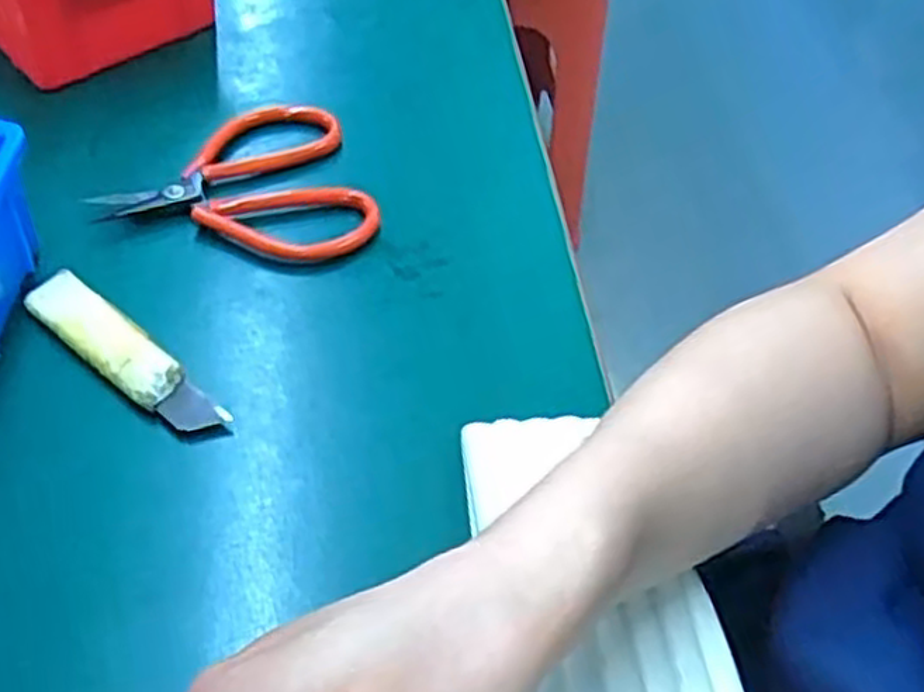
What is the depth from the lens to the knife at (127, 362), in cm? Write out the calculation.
Edge pixels: (40, 283), (211, 432)
Real size across the view ~ 9.2 cm
Apparent size = sqrt((211 - 40)**2 + (432 - 283)**2) = 227 px
Focal length ~ 950 px
Depth = focal length * real size / apparent size = 950 * 9.2 / 227 = 38.5 cm
